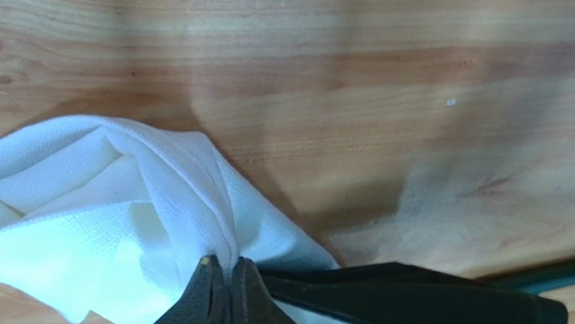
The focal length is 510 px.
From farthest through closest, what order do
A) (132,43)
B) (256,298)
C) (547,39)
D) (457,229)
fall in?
(457,229)
(547,39)
(132,43)
(256,298)

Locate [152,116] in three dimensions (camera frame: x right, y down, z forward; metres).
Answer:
(-0.042, -0.014, 0.157)

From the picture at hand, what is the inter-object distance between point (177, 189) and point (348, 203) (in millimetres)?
89

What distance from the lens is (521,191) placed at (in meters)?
0.236

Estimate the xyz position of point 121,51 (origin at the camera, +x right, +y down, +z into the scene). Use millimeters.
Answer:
(-46, -31, 139)

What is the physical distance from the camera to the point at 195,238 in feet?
0.468

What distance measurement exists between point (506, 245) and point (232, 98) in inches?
6.96

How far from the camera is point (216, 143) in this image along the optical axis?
17.2 centimetres

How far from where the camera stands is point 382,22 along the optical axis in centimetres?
15.6

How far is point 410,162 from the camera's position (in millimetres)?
203

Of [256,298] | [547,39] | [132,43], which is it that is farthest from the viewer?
[547,39]

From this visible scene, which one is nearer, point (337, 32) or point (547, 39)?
point (337, 32)

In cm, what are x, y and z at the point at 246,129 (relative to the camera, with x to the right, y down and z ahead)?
(-1.4, -1.1, 17.1)

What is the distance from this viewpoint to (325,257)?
0.217 metres

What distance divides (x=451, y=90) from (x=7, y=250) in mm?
154

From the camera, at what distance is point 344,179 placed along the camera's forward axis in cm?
20.1

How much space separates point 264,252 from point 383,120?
0.211 ft

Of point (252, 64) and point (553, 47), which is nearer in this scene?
point (252, 64)

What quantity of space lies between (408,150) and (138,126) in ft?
0.335

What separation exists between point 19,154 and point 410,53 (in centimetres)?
12.5

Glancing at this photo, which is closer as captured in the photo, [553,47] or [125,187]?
[125,187]

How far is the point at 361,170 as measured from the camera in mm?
199

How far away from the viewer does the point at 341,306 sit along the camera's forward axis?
178 millimetres
